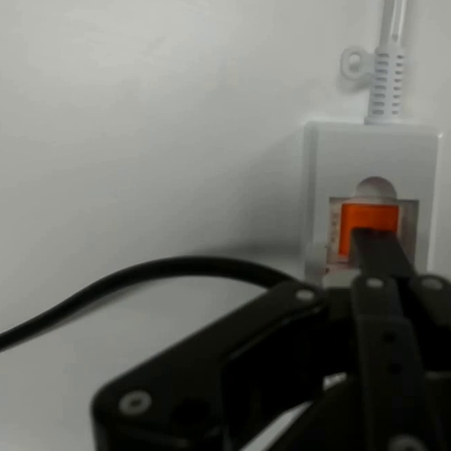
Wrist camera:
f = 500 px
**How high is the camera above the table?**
0.221 metres

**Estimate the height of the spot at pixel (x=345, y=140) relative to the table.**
0.027 metres

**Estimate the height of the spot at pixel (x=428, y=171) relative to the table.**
0.029 metres

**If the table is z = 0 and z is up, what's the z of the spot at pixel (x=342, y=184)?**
0.027 metres

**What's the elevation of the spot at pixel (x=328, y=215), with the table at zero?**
0.025 metres

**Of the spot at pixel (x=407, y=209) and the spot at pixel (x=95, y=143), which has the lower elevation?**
the spot at pixel (x=95, y=143)

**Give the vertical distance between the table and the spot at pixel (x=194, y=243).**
0.000 metres

